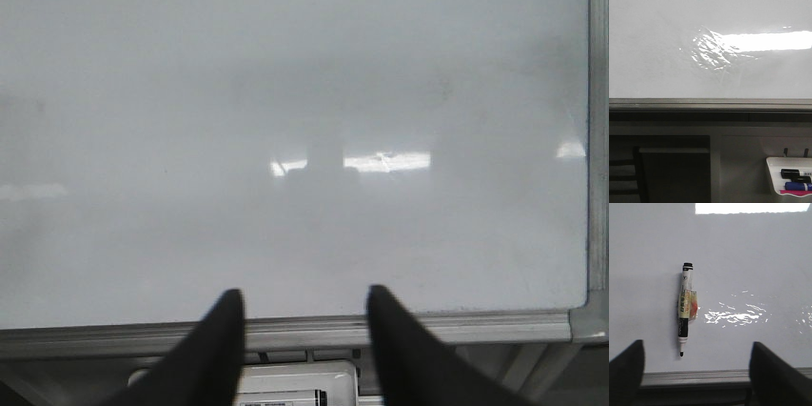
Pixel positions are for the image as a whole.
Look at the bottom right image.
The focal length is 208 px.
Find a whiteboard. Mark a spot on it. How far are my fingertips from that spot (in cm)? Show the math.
Where the fingertips would meet: at (697, 355), depth ≈ 11.6 cm
Whiteboard: at (765, 267), depth ≈ 33.4 cm
Forward = object depth − fingertip depth = 33.4 − 11.6 = 21.8 cm
Right of the fingertips ≈ 10.8 cm
Down from the fingertips ≈ -7.9 cm
Distance = √(forward² + right² + down²) = √(21.8² + 10.8² + (-7.9)²) = 25.6 cm
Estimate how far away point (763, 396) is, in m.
0.094
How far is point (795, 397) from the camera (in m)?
0.068
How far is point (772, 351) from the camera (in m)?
0.331
